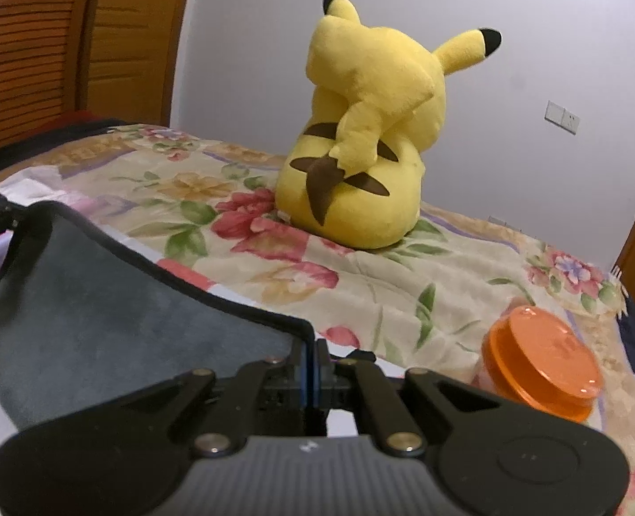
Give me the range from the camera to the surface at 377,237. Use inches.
19.5 in.
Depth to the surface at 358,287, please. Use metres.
0.424 m.
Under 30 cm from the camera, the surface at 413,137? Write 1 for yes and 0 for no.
0
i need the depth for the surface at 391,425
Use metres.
0.060 m.
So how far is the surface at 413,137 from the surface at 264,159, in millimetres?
416 mm.
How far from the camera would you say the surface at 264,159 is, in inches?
31.0 in.
